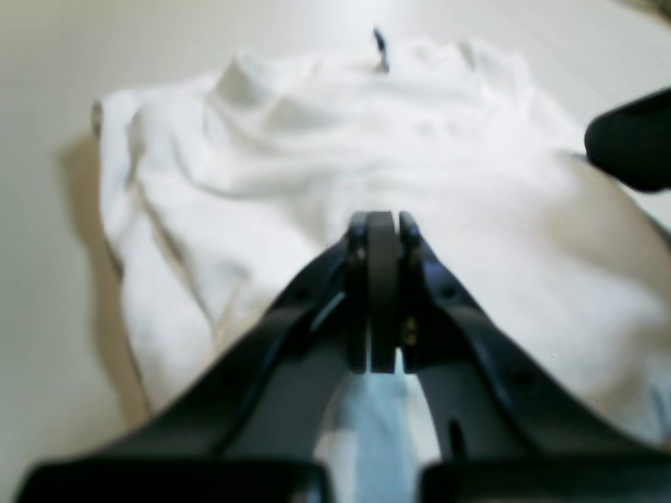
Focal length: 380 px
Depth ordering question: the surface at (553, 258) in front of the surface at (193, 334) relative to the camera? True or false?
False
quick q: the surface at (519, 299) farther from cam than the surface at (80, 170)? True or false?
False
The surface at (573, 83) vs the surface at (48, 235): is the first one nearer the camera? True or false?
False
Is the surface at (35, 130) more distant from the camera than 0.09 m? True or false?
True
